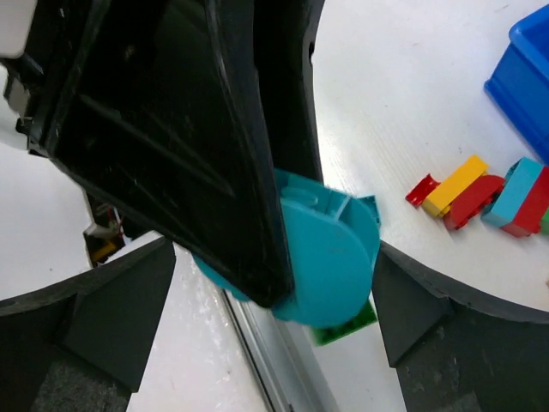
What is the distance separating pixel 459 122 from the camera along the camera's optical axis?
1.204 ft

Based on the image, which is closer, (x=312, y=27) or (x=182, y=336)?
(x=312, y=27)

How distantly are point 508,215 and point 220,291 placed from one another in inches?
11.83

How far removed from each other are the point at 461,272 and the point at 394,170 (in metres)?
0.12

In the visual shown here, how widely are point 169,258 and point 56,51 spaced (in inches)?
3.46

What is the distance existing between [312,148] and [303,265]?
4.8cm

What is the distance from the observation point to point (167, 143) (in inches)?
3.71

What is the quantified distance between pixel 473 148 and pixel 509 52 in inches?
3.70

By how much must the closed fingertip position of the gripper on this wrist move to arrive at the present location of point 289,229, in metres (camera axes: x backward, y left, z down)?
(0.049, -0.008, -0.011)

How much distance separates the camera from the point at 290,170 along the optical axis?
131 millimetres

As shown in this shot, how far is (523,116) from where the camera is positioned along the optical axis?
1.094ft

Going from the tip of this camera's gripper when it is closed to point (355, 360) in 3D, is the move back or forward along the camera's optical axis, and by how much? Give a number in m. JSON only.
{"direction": "forward", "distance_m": 0.183}

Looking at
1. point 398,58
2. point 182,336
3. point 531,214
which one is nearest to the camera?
point 531,214

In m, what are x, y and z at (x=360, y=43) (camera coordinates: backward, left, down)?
(-0.420, -0.099, -0.201)

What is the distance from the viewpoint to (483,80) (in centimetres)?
37.3

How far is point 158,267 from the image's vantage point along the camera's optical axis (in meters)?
0.13

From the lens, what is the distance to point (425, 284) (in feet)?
0.30

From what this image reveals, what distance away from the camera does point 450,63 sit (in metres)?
0.39

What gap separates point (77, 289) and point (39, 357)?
21mm

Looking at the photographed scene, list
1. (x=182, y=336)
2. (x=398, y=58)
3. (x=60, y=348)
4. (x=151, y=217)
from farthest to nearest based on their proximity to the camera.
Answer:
(x=398, y=58), (x=182, y=336), (x=151, y=217), (x=60, y=348)

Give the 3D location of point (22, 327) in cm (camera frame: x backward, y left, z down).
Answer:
(-6.4, 5.0, 2.4)

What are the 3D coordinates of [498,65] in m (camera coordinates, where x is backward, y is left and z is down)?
(-0.333, -0.217, -0.138)

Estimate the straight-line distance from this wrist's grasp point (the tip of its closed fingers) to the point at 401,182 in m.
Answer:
0.26

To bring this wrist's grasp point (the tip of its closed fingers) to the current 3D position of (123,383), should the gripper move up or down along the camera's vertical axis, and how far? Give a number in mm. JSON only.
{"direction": "down", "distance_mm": 37}

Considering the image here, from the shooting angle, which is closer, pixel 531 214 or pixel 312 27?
pixel 312 27

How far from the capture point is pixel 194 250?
0.333 feet

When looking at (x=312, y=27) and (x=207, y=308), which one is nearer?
(x=312, y=27)
